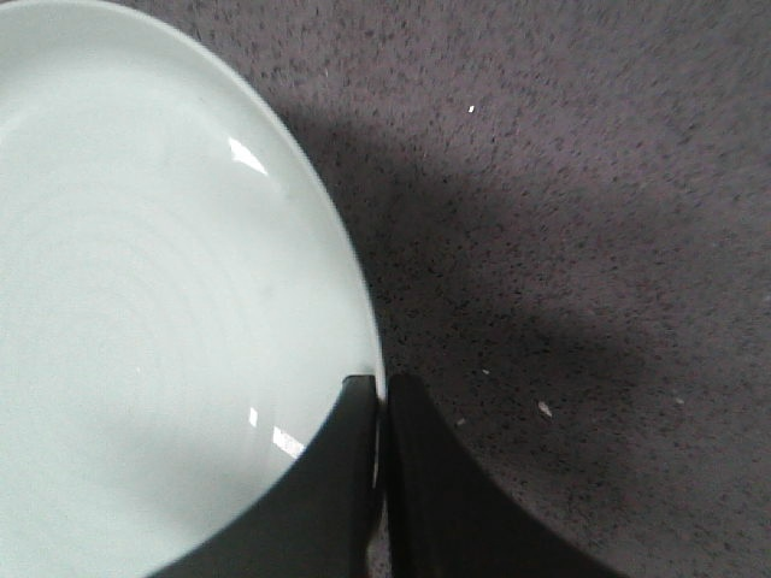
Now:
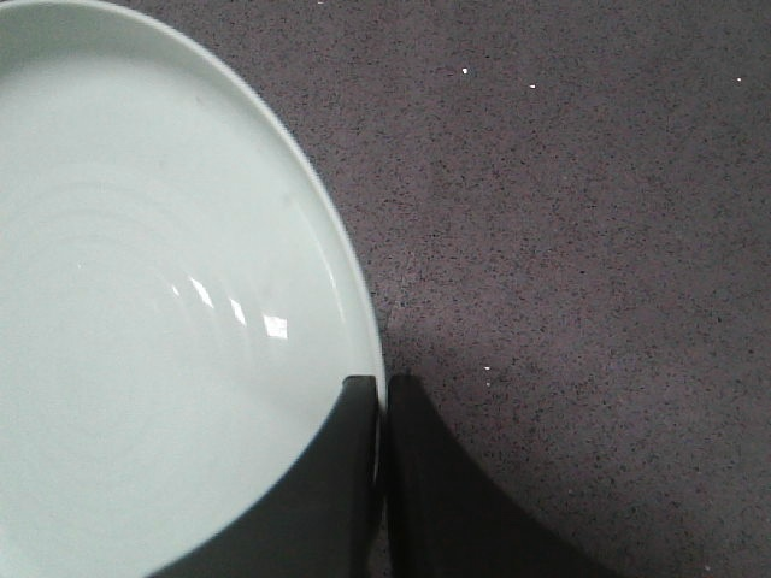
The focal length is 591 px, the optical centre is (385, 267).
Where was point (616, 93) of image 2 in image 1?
[594, 114]
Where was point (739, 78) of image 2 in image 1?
out of view
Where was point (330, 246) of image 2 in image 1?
moved
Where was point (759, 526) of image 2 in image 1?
out of view
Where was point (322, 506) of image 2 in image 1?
on the gripper
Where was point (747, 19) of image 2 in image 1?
out of view
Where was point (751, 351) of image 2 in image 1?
out of view
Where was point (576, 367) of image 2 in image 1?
out of view
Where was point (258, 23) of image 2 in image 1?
out of view
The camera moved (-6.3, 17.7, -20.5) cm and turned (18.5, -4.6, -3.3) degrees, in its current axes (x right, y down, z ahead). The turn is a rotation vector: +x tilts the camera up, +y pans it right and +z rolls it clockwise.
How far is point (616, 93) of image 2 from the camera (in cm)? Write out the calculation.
Match in image 1: (594, 114)
Lens distortion: small
Corrected for the turn = (594, 114) rotated by (-18.5, 4.6, 3.3) degrees = (646, 320)
Disparity in y = 320 - 93 = 227 px
Pixels from centre = 320 - 267 = 53 px
Depth = (focal length * move down - pixels from centre * move ahead) / disparity = (591 * 17.7 - 53 * (-20.5)) / 227 = (10460.7 - (-1086.5)) / 227 = 11547.2 / 227 = 50.9 cm
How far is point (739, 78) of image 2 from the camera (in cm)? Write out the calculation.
Match in image 1: out of view, so can't triangulate
Depth ~ 52.8 cm
